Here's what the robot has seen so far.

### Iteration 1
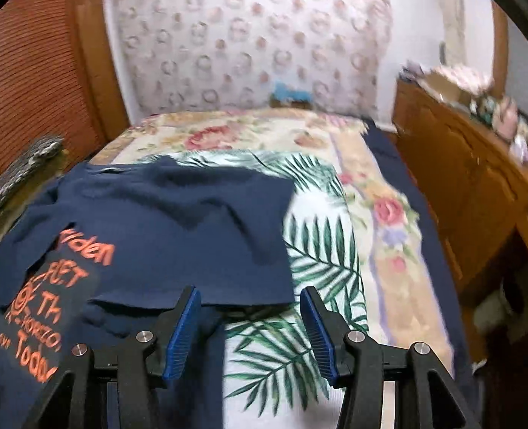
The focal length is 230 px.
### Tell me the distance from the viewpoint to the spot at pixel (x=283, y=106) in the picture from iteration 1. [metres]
The spot at pixel (x=283, y=106) in the picture from iteration 1 is at a depth of 1.57 m.

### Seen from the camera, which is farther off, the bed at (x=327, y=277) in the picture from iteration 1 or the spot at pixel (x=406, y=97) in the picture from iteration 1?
Of the two, the bed at (x=327, y=277) in the picture from iteration 1 and the spot at pixel (x=406, y=97) in the picture from iteration 1, the farther is the spot at pixel (x=406, y=97) in the picture from iteration 1.


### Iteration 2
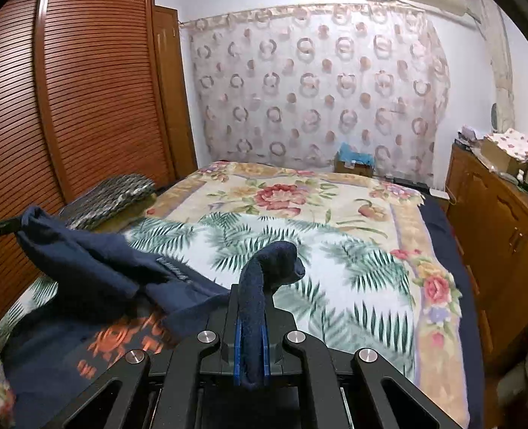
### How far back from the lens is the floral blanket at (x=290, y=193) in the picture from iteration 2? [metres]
Seen from the camera, the floral blanket at (x=290, y=193) in the picture from iteration 2 lies at a depth of 1.12 m.

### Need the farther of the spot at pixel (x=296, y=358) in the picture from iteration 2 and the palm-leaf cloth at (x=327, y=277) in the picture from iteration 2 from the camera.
Of the spot at pixel (x=296, y=358) in the picture from iteration 2 and the palm-leaf cloth at (x=327, y=277) in the picture from iteration 2, the one farther from the camera is the palm-leaf cloth at (x=327, y=277) in the picture from iteration 2.

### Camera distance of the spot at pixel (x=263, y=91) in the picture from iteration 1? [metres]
The spot at pixel (x=263, y=91) in the picture from iteration 1 is at a depth of 1.70 m.

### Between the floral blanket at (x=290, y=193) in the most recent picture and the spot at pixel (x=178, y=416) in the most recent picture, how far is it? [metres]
Measured point to point, the spot at pixel (x=178, y=416) in the most recent picture and the floral blanket at (x=290, y=193) in the most recent picture are 1.10 m apart.

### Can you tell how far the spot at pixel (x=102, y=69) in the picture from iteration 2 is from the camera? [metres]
The depth at the spot at pixel (x=102, y=69) in the picture from iteration 2 is 0.76 m.

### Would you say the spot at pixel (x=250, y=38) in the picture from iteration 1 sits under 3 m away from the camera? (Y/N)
Y

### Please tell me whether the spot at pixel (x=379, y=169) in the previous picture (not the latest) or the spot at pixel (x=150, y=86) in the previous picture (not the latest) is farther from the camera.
Between the spot at pixel (x=379, y=169) in the previous picture (not the latest) and the spot at pixel (x=150, y=86) in the previous picture (not the latest), the one lying at greater depth is the spot at pixel (x=150, y=86) in the previous picture (not the latest).

